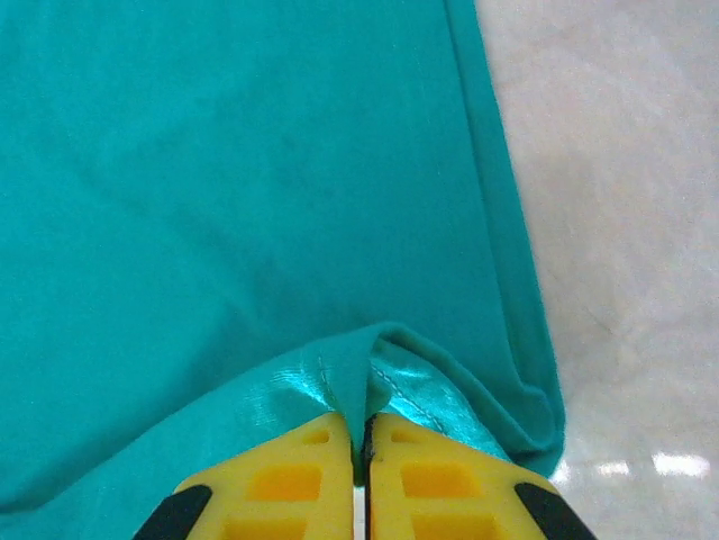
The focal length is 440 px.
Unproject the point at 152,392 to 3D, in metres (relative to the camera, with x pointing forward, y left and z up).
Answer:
(0.189, 0.087, -0.052)

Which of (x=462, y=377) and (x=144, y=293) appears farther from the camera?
(x=144, y=293)

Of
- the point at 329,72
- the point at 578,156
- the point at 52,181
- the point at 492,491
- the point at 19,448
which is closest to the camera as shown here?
the point at 492,491

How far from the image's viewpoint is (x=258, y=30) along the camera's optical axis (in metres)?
0.155

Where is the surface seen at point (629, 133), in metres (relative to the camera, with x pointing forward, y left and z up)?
(0.120, -0.076, 0.038)

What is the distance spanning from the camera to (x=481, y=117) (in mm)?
133

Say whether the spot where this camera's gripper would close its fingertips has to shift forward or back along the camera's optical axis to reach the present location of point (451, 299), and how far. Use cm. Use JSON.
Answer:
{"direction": "forward", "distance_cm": 5.0}

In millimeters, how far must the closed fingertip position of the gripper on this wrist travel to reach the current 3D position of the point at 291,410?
60

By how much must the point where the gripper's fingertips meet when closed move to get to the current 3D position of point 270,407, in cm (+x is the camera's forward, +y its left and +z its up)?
(6.0, 3.1, -1.2)

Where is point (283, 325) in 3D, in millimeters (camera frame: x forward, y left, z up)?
(165, 26, -20)

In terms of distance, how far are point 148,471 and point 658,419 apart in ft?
0.618

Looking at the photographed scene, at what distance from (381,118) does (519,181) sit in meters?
0.048

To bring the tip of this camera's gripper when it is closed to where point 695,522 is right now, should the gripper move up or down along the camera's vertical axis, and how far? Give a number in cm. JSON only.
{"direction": "down", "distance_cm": 3.9}

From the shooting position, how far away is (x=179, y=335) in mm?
182

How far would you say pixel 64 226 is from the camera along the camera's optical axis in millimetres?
202

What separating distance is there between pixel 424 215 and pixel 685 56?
79 mm

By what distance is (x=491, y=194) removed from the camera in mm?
136

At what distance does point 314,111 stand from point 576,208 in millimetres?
90

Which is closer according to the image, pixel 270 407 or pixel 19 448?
pixel 270 407

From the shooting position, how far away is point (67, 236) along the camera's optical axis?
0.202 metres

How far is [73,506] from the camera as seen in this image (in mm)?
206

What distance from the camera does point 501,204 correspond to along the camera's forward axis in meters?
0.135

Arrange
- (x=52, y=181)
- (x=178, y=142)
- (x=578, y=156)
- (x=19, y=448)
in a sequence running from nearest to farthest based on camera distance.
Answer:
(x=578, y=156) < (x=178, y=142) < (x=52, y=181) < (x=19, y=448)

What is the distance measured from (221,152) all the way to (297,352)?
0.265 feet

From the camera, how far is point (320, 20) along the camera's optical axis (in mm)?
146

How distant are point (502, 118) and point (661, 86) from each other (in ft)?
0.132
